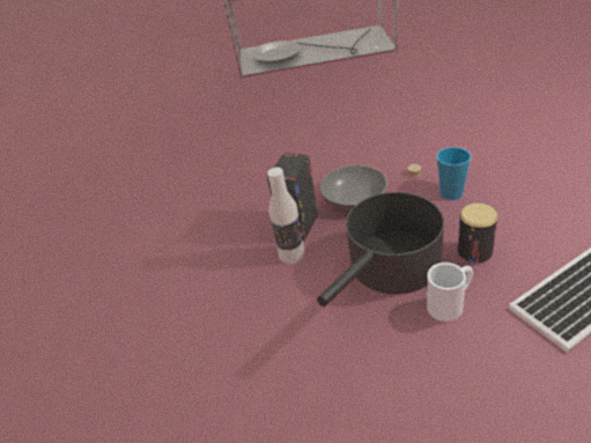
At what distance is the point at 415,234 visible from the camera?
3.903 feet

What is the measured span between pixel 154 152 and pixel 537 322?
1.21 m

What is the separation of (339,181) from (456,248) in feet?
1.19

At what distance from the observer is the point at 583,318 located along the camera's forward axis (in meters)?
0.94

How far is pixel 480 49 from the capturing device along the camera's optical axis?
1.91 metres

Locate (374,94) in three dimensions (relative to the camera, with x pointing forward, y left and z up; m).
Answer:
(1.751, -0.265, 0.428)

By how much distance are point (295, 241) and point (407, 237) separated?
0.850ft

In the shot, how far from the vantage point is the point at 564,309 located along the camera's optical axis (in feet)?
3.16

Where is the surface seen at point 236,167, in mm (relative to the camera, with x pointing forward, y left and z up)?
(1525, 171, 158)

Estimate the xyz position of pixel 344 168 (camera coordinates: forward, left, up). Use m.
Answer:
(1.362, -0.127, 0.139)

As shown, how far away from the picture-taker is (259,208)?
4.450ft

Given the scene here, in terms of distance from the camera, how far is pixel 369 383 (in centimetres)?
92.2

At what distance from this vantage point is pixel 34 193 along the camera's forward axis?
1570 millimetres

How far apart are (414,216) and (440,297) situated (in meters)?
0.25

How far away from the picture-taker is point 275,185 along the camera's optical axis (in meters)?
1.06

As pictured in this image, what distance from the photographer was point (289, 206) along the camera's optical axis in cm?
109.5

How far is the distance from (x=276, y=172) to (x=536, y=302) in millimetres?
559

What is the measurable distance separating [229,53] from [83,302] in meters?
1.37
